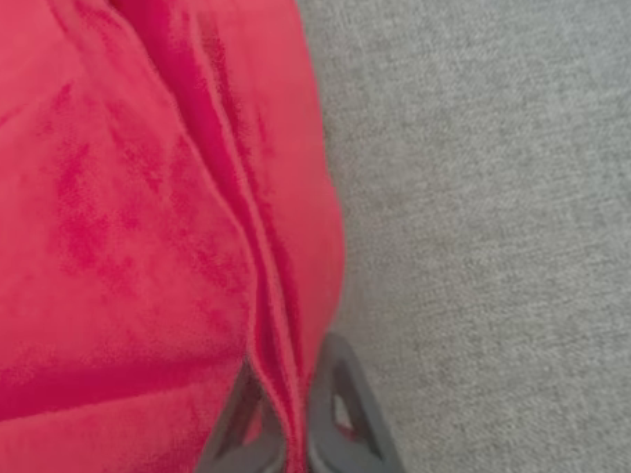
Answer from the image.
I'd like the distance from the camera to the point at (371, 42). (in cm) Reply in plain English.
Close to 15.9 cm.
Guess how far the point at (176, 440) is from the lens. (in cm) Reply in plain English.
Approximately 12.5 cm.
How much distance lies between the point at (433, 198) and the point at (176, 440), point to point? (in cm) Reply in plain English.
Looks like 7.2 cm.
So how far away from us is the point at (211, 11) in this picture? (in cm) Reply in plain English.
I'd estimate 14.5 cm.
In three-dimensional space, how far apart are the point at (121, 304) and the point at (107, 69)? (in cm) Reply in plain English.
Around 4.8 cm, point to point.
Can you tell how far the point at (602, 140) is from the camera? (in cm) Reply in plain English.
The depth is 14.7 cm.
